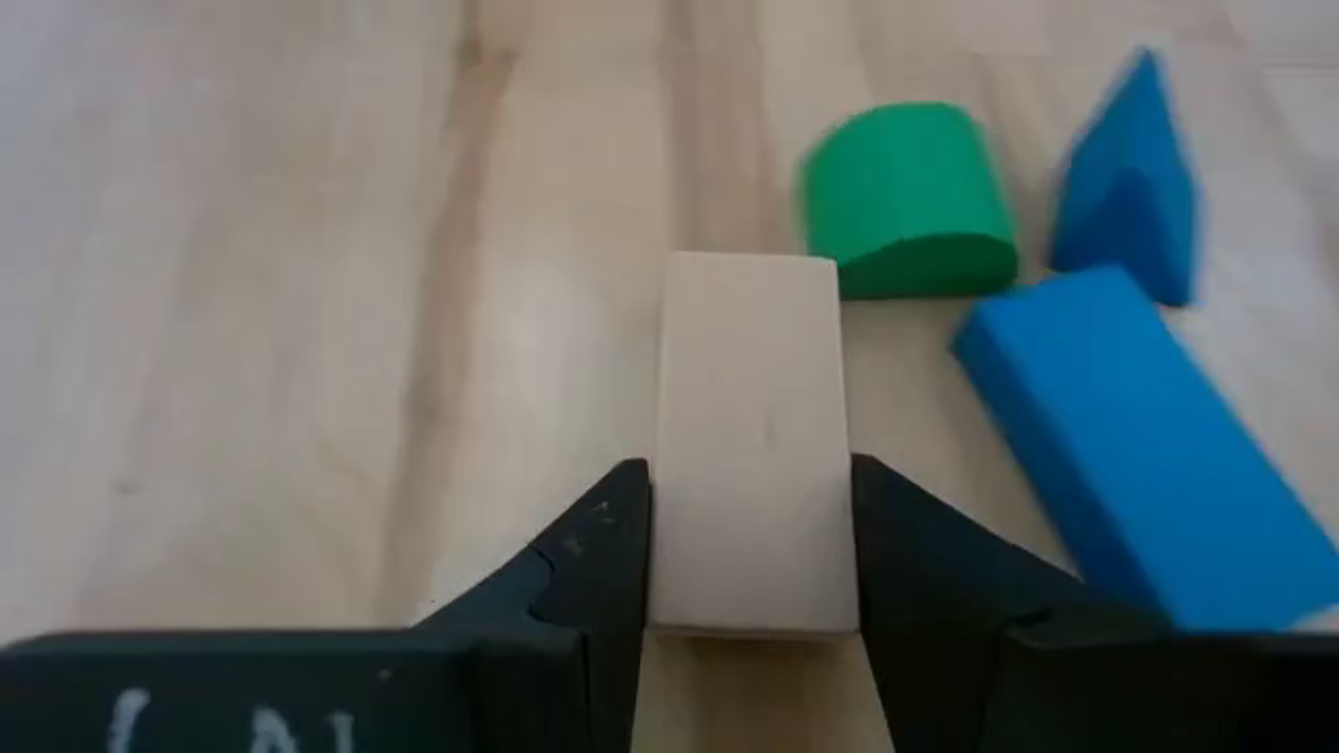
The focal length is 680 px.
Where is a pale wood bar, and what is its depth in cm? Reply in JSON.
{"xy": [754, 440], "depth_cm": 9.6}
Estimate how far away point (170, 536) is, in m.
0.10
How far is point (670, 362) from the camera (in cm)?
10.1
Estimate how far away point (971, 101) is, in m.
0.13
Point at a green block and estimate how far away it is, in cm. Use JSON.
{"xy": [909, 201], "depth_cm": 10.4}
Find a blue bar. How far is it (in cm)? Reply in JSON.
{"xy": [1147, 467], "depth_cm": 8.8}
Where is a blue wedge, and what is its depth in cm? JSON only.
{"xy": [1130, 185], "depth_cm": 10.2}
